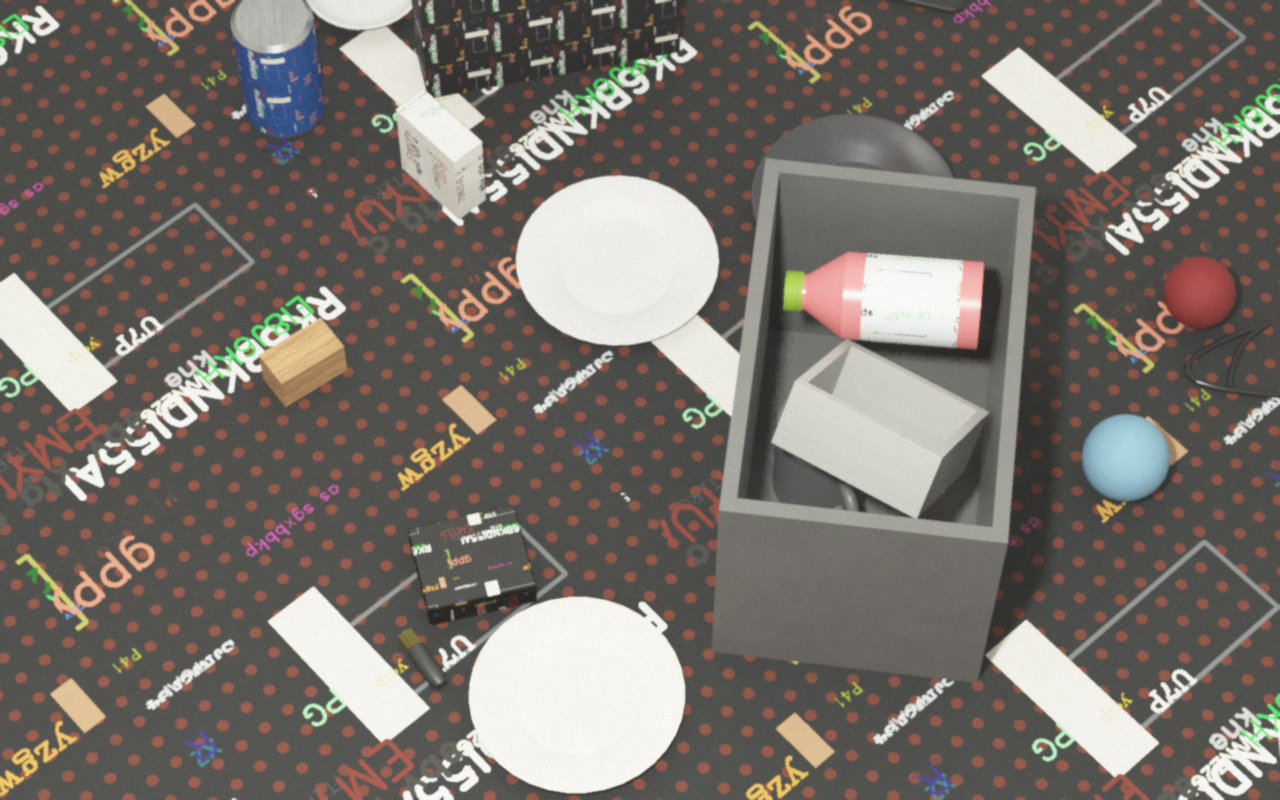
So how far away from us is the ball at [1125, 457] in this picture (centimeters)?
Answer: 238
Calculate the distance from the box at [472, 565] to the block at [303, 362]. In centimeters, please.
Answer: 22
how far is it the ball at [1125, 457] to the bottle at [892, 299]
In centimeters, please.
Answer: 24
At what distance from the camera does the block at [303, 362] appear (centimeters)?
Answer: 245
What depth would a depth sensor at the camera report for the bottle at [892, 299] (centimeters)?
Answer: 228
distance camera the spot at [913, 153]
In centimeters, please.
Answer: 258
